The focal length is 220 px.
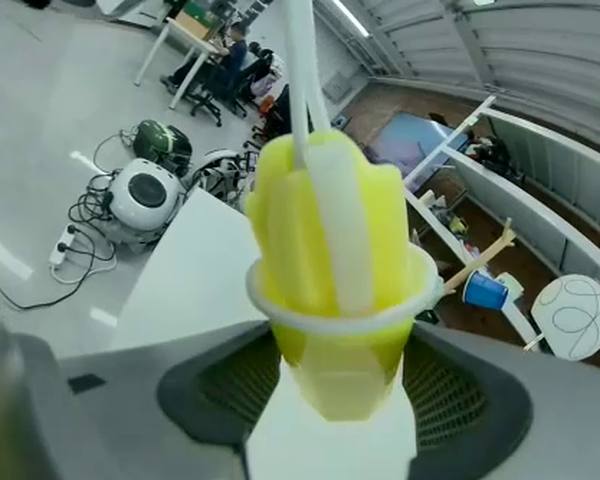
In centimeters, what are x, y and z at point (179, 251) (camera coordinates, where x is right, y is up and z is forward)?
(-14.3, -1.5, 25.0)

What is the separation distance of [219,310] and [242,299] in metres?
0.036

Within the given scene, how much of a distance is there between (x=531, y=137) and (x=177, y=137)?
233.9 cm

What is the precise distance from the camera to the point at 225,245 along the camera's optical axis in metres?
0.307

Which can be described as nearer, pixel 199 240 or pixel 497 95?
pixel 199 240

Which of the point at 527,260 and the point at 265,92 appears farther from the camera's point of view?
the point at 265,92

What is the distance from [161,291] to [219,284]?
0.068 metres

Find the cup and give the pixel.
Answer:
[340, 325]

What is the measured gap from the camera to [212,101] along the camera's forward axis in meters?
2.832

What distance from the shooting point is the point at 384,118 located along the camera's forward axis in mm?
3261

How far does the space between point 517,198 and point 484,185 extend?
1.282ft

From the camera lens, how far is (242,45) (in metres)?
1.929

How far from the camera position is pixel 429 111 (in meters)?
2.400

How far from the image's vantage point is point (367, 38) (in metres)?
3.141

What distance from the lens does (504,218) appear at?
1.161 meters

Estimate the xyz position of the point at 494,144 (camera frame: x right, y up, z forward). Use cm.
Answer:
(116.9, 57.3, 91.7)

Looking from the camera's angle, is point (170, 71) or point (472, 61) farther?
point (170, 71)

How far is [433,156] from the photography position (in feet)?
4.197
